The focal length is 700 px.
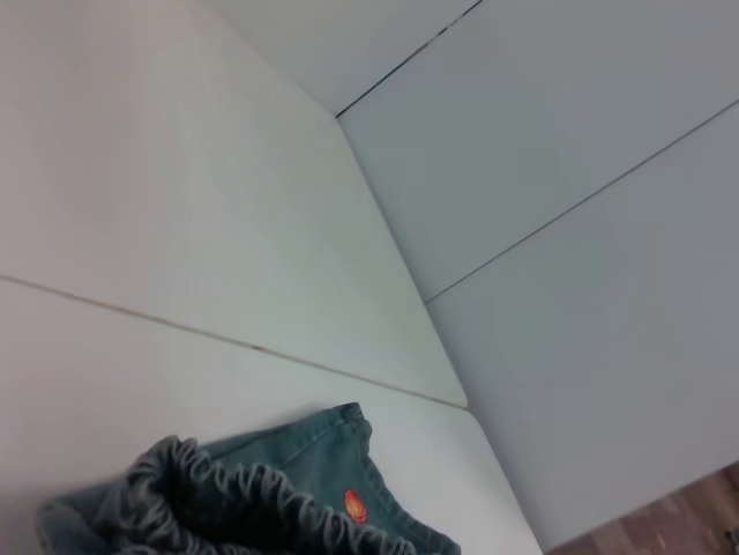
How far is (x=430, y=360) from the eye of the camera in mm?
937

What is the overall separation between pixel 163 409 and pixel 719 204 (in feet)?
2.470

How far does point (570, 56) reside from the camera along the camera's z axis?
3.444ft

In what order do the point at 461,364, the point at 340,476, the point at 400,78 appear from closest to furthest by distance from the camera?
1. the point at 340,476
2. the point at 461,364
3. the point at 400,78

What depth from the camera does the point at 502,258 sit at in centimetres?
102.9

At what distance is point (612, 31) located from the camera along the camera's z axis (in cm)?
102.4

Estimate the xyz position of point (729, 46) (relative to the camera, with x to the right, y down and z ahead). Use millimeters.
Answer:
(485, -309, 936)

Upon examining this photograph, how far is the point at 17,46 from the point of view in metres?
0.564

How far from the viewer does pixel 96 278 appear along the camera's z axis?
0.477m

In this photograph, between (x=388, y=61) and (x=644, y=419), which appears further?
(x=388, y=61)

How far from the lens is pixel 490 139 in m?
1.090

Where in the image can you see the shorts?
(237, 500)

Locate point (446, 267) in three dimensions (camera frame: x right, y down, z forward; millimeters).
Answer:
(129, -21, 1074)

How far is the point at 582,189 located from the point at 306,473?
0.653 metres

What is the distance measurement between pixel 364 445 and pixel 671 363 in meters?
0.472

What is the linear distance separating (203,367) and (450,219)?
25.56 inches

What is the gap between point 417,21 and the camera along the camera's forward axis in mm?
1158

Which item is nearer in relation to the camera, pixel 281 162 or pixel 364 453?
pixel 364 453
